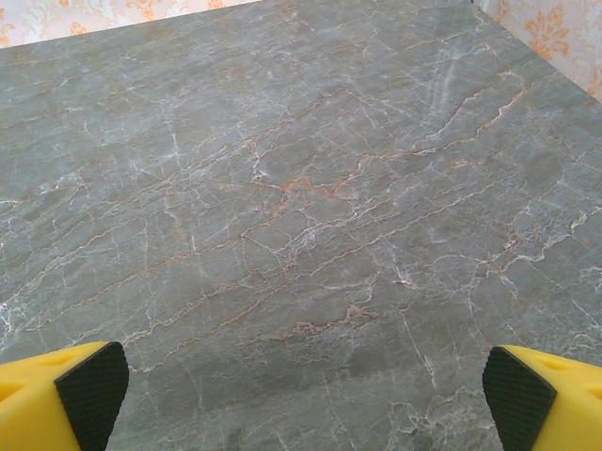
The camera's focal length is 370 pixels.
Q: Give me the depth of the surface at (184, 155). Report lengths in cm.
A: 23.5 cm
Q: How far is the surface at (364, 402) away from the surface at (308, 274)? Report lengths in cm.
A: 6.0 cm
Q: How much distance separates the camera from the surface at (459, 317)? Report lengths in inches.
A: 6.2 in
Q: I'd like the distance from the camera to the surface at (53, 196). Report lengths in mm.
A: 221 mm
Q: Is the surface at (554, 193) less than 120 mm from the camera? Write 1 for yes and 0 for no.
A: 0
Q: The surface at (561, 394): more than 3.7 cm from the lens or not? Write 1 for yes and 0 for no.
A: 1
